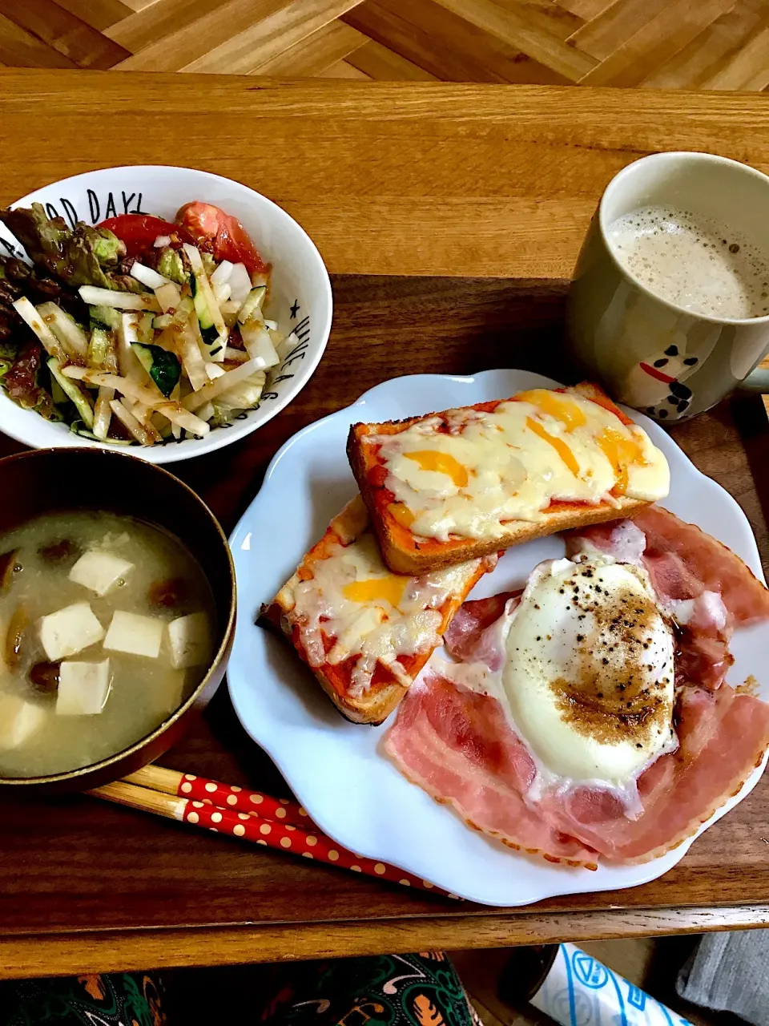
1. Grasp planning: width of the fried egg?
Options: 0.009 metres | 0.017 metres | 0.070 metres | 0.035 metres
0.070 metres
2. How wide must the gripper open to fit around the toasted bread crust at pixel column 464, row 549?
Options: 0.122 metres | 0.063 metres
0.063 metres
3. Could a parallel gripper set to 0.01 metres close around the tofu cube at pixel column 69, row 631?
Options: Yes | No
No
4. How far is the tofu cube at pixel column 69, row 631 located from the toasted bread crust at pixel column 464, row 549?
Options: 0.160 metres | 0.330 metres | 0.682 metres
0.160 metres
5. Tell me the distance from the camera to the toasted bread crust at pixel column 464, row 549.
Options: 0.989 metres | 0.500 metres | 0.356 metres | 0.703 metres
0.500 metres
